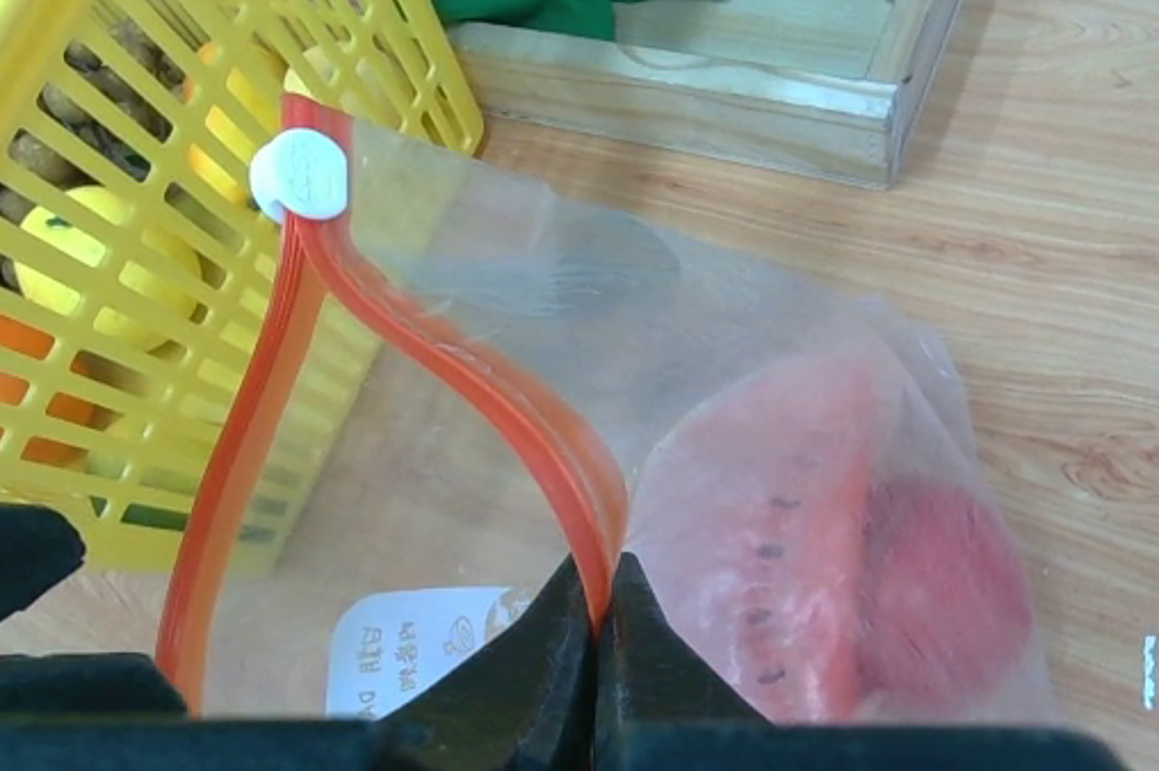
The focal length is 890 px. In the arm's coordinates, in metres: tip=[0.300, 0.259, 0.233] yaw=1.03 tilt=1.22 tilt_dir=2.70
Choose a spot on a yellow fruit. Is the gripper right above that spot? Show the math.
Yellow fruit: at (108, 204)
Where the gripper would land: (768, 686)
Gap right in the image ≈ -0.179 m
Gap up in the image ≈ 0.137 m
Image right, in the arm's axes = (cos(yaw), sin(yaw)) = (cos(1.03), sin(1.03)) = (0.515, 0.857)
Image up, in the arm's axes = (-sin(yaw), cos(yaw)) = (-0.857, 0.515)
Move = gap right × image right + gap up × image up = -0.179 × (0.515, 0.857) + 0.137 × (-0.857, 0.515) = (-0.210, -0.083) m
New position = tip + move = (0.300, 0.259) + (-0.210, -0.083) = (0.090, 0.176) m
Length of the move = √((-0.210)² + (-0.083)²) = 0.226 m
Lined up (within 0.02 m)? 0.226 ≥ 0.02, so no
